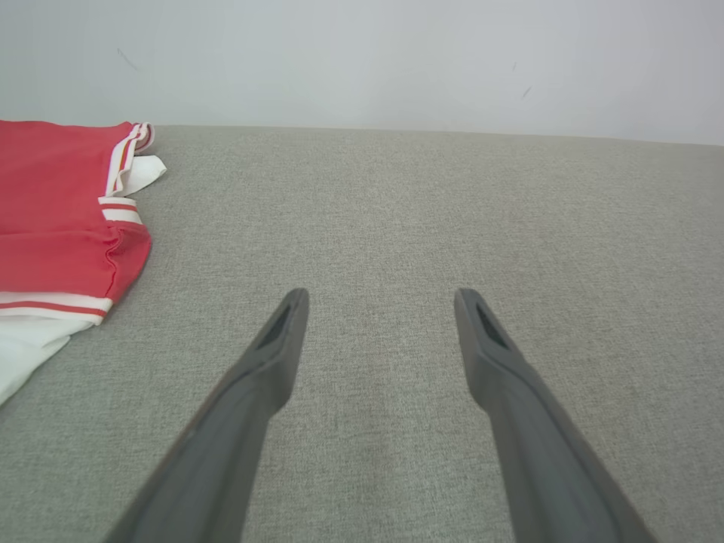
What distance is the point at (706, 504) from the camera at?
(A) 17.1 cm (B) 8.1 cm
(A) 17.1 cm
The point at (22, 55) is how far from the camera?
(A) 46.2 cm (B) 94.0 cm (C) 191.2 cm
(A) 46.2 cm
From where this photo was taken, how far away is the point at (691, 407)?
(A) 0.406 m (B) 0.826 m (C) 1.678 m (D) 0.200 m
(D) 0.200 m
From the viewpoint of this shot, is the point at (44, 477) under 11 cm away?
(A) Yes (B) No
(B) No
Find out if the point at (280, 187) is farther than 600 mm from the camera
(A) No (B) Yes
(A) No
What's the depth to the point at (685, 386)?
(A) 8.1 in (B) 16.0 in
(A) 8.1 in
